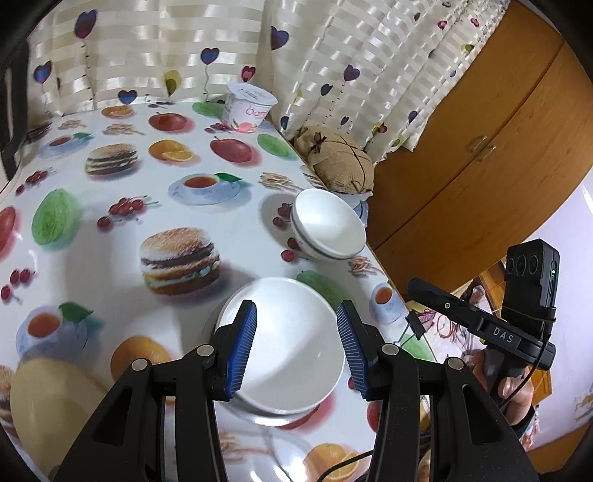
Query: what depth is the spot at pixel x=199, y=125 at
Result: About 15.5 inches
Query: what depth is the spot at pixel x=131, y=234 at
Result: About 8.5 inches
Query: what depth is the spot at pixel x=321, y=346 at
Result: About 7.7 inches
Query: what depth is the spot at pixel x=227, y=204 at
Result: About 12.2 inches
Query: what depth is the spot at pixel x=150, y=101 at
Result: About 14.2 inches
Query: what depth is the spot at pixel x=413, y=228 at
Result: About 38.1 inches
